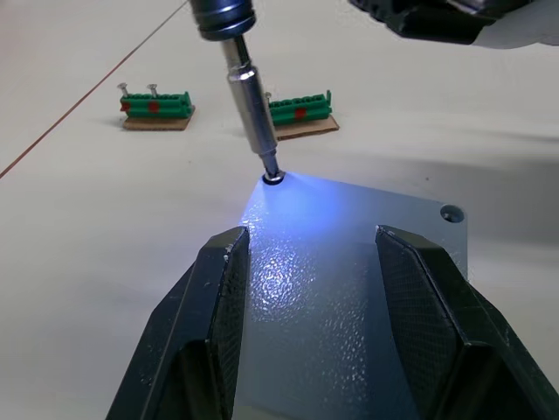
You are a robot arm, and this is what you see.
Input: distance from the spot at (223, 320) to the point near (349, 254), in meters? Reply in plain English.
Output: That's roughly 0.046 m.
Input: The spot at (242, 67) or the spot at (437, 395), farther from camera? Reply in plain English.
Output: Probably the spot at (242, 67).
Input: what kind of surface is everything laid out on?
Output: it's all on a plain, whitish flat surface, like a tabletop.
Input: Determine whether the spot at (248, 271) is positioned at a distance of less than 0.05 m from the camera. (Y/N)
Output: N
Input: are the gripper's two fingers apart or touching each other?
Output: apart
Input: Need depth of the point near (349, 254) from the camera. Measure in meters. Reply in plain English.
Output: The depth is 0.099 m.
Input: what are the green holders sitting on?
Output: the green holders are each on a small piece of brown board.
